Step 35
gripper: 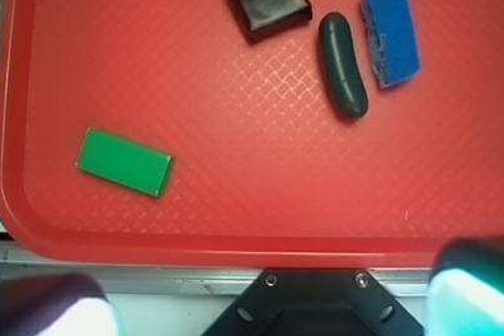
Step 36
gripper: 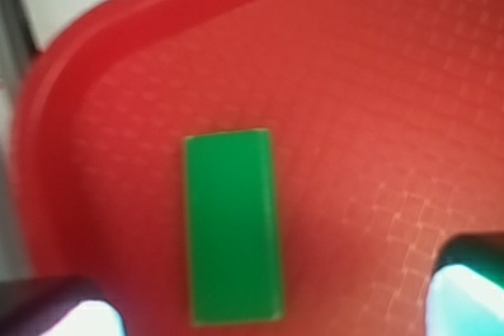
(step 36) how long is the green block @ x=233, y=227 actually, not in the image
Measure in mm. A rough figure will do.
I'd put the green block @ x=233, y=227 at 60 millimeters.
